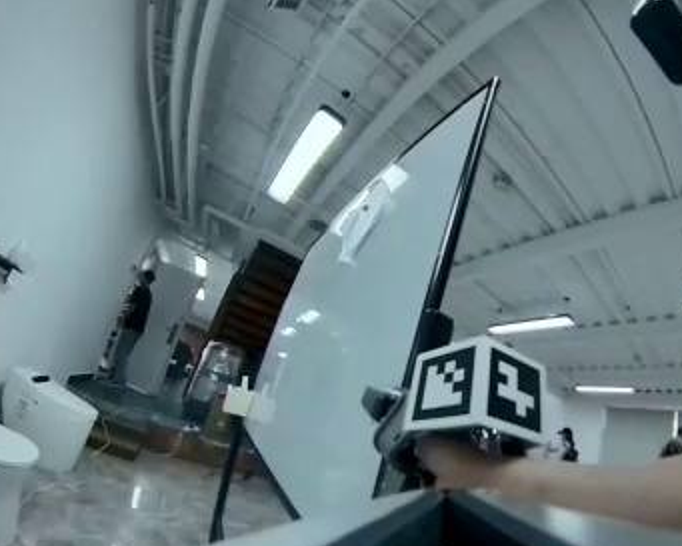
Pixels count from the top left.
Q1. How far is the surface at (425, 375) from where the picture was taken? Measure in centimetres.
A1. Depth: 20.7 cm.

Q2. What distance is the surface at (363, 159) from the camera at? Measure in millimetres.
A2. Depth: 2414 mm.

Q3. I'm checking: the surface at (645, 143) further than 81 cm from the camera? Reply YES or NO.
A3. YES

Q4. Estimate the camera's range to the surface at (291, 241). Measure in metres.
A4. 3.695 m or so.

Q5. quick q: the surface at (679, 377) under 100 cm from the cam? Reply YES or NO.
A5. NO

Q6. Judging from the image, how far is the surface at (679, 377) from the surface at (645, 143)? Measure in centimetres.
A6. Estimated: 376.6 cm.

